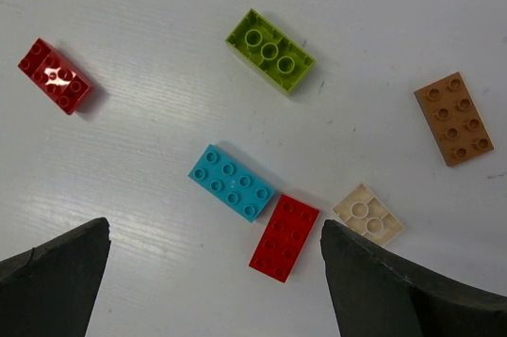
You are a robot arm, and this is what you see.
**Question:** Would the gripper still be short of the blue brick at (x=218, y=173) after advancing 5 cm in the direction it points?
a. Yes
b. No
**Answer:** a

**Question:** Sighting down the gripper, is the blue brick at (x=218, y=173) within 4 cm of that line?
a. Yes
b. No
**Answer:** b

